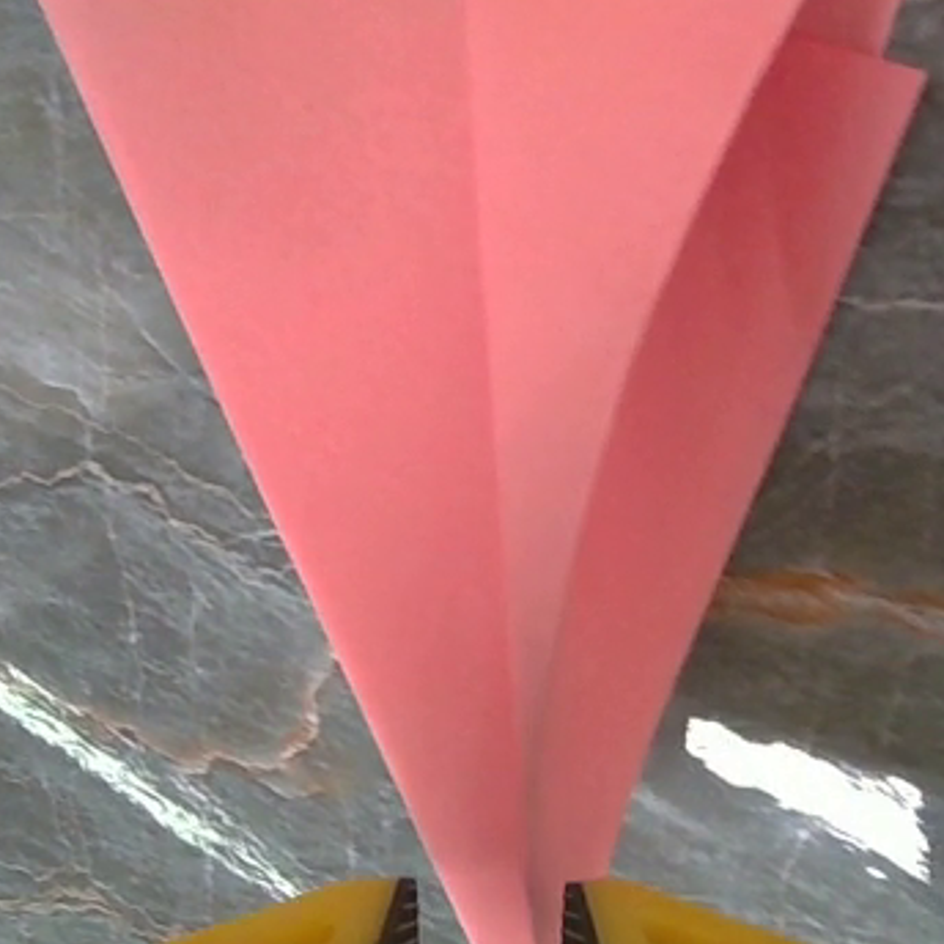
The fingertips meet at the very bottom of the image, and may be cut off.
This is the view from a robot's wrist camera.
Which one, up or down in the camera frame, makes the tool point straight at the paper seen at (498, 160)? up
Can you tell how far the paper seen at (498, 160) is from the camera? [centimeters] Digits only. 9.9
